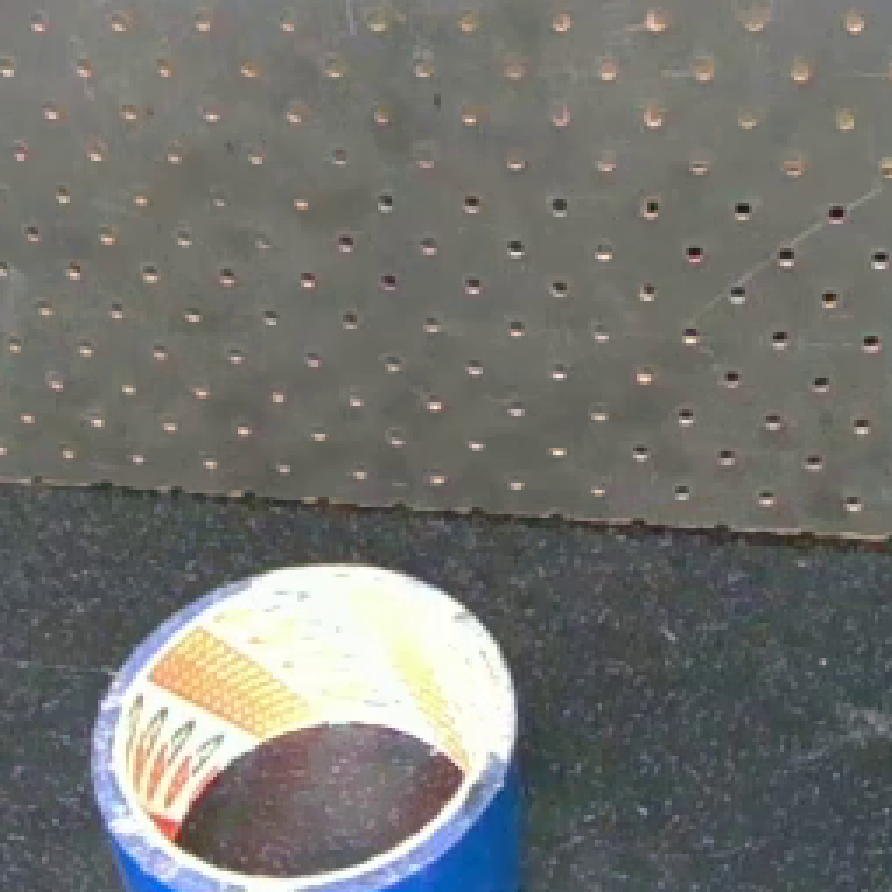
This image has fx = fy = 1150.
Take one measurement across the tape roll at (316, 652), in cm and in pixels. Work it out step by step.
Real span ≈ 8.4 cm
Edges: (92, 769), (515, 769)
Apparent span = 515 - 92 = 423 px
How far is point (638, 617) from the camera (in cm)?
32.4
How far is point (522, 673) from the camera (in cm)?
30.8
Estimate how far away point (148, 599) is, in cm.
34.1
